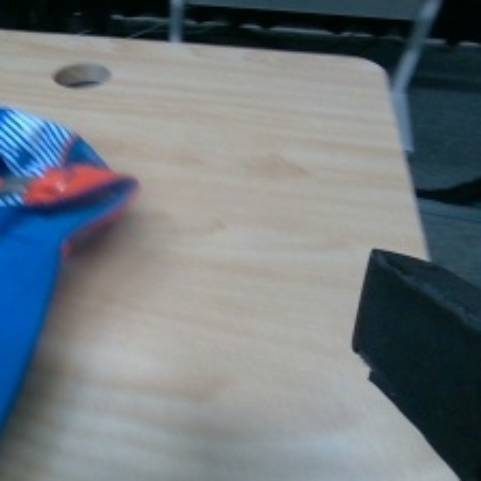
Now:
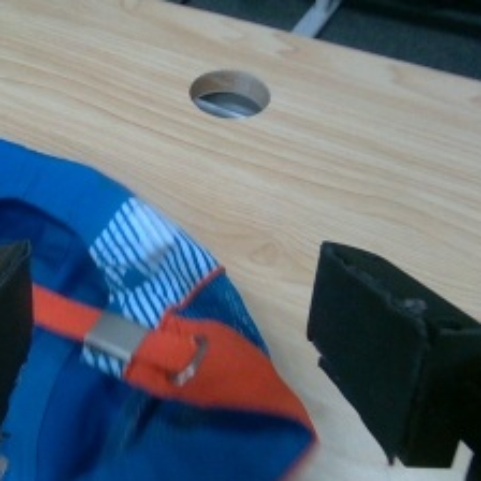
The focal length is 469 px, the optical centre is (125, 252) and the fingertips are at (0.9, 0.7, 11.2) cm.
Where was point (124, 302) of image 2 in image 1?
[20, 174]
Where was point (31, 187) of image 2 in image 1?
out of view
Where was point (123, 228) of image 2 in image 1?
[11, 125]
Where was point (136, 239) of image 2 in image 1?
[21, 129]
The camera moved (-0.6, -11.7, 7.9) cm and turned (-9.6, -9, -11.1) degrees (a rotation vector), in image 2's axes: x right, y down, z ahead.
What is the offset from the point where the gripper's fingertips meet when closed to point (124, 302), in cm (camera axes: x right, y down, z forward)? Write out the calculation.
Same point in image 1: (20, 174)
Lens distortion: small
With the camera's turn undone = (20, 174) rotated by (9.6, 9, 11.1) degrees = (117, 81)
Disparity in y = 81 - 302 = -221 px
Pixels from centre = 81 - 252 = -171 px
Depth = (focal length * move down - pixels from centre * move ahead) / disparity = (469 * (-11.7) - (-171) * 7.9) / (-221) = (-5487.3 - (-1350.9)) / (-221) = -4136.4 / (-221) = 18.7 cm
Right of the camera = (x - centre x) * depth / focal length = (124 - 125) * 18.7 / 469 = 0.0 cm
Down from the camera = (y - centre y) * depth / focal length = (302 - 252) * 18.7 / 469 = 2.0 cm
From the fingertips = (right, down, depth) - fingertips = (0.0, 2.0, 18.7) - (0.9, 0.7, 11.2) = (-0.9, 1.3, 7.5) cm
Is that point where the fingertips would close? no
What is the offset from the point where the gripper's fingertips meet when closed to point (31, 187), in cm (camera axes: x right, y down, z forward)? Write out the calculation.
Same point in image 1: out of view, so can't triangulate
Estimated depth: about 19.8 cm
Right of the camera = (x - centre x) * depth / focal length = (31 - 125) * 19.8 / 469 = -4.0 cm
Down from the camera = (y - centre y) * depth / focal length = (187 - 252) * 19.8 / 469 = -2.7 cm
From the fingertips = (right, down, depth) - fingertips = (-4.0, -2.7, 19.8) - (0.9, 0.7, 11.2) = (-4.9, -3.4, 8.6) cm
Is that point where the fingertips would close? no
